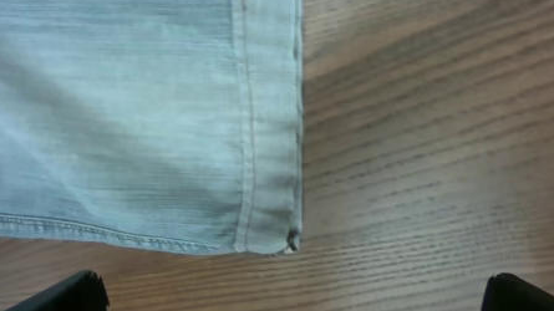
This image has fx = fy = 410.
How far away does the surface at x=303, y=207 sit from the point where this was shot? approx. 24.5 cm
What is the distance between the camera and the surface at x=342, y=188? approx. 23.7 cm
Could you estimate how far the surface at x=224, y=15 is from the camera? approx. 21.8 cm
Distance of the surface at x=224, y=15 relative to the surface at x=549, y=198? approx. 20.3 cm
